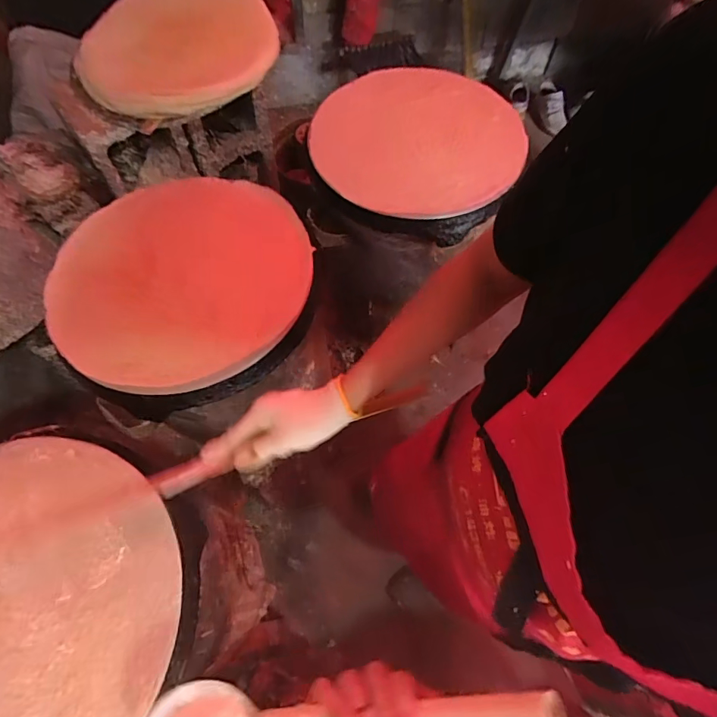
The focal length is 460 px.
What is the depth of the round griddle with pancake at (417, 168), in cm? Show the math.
Edge pixels: (307, 154), (527, 154)
Real span ~ 38.7 cm
Apparent span = 527 - 307 = 220 px
Depth = focal length * real span / apparent span = 460 * 38.7 / 220 = 80.9 cm
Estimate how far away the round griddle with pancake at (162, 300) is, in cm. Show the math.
Edge pixels: (44, 284), (313, 283)
Real span ~ 38.6 cm
Apparent span = sqrt((313 - 44)**2 + (284 - 283)**2) = 269 px
Depth = focal length * real span / apparent span = 460 * 38.6 / 269 = 66.0 cm
